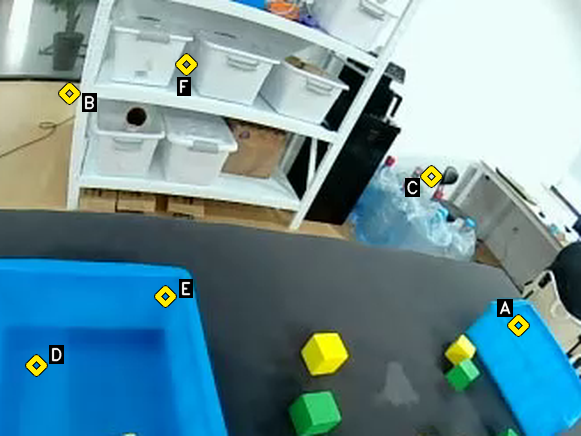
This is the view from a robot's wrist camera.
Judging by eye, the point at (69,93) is 2281 millimeters from the camera.
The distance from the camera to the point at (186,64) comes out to 1533 millimeters.
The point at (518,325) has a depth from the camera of 584 millimeters.
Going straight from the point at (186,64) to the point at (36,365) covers 1557 millimeters.
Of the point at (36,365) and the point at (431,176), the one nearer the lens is the point at (36,365).
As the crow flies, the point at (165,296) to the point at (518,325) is 618 millimeters.
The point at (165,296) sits 287 millimeters from the camera.
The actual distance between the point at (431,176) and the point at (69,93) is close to 2682 millimeters.
